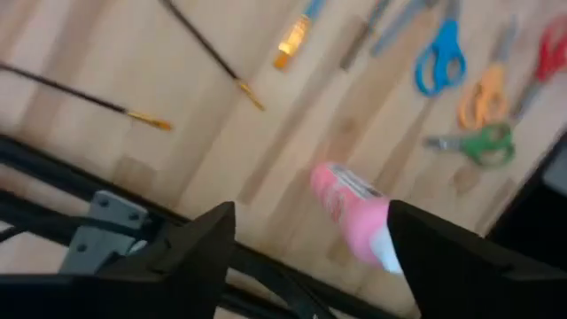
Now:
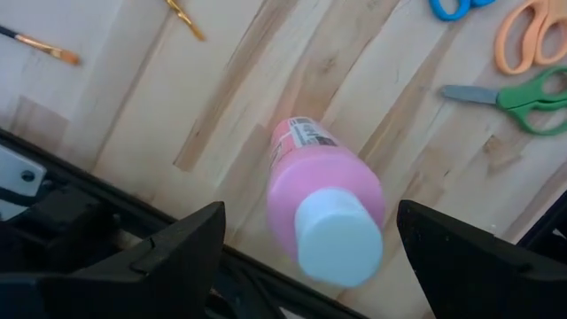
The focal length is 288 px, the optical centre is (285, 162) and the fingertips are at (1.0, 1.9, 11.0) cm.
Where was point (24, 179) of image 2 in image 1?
[130, 218]
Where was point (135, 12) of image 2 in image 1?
[214, 92]
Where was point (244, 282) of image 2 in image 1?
[291, 282]
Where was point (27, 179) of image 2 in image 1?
[132, 218]
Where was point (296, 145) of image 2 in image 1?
[360, 198]
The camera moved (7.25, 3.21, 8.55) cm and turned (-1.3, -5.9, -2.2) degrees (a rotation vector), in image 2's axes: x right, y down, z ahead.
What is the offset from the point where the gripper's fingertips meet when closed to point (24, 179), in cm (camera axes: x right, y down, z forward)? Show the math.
In image 1: (130, 218)
Lens distortion: small
With the camera's turn undone = (130, 218) rotated by (1.3, 5.9, 2.2) degrees = (165, 204)
Shift in x = 165 - 24 = 141 px
Pixels from centre = 165 - 285 = -120 px
Depth = (focal length × move right - pixels from centre × move ahead) / shift = (288 × 7.25 - (-120) × 8.55) / 141 = (2088 - (-1026)) / 141 = 3114 / 141 = 22.1 cm
Right of the camera ≈ -20.4 cm
Down from the camera ≈ 1.4 cm
From the fingertips = (right, down, depth) - fingertips = (-20.4, 1.4, 22.1) - (1.0, 1.9, 11.0) = (-21.4, -0.5, 11.1) cm
Between the fingers? no
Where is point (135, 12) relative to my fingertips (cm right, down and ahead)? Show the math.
In image 1: (214, 92)
Lens distortion: small
With the camera's turn undone = (214, 92) rotated by (1.3, 5.9, 2.2) degrees = (247, 84)
Shift in x = 247 - 135 = 112 px
Pixels from centre = 247 - 285 = -38 px
Depth = (focal length × move right - pixels from centre × move ahead) / shift = (288 × 7.25 - (-38) × 8.55) / 112 = (2088 - (-324.9)) / 112 = 2412.9 / 112 = 21.5 cm
Right of the camera ≈ -11.4 cm
Down from the camera ≈ -11.2 cm
From the fingertips = (right, down, depth) - fingertips = (-11.4, -11.2, 21.5) - (1.0, 1.9, 11.0) = (-12.4, -13.1, 10.5) cm
Between the fingers? no
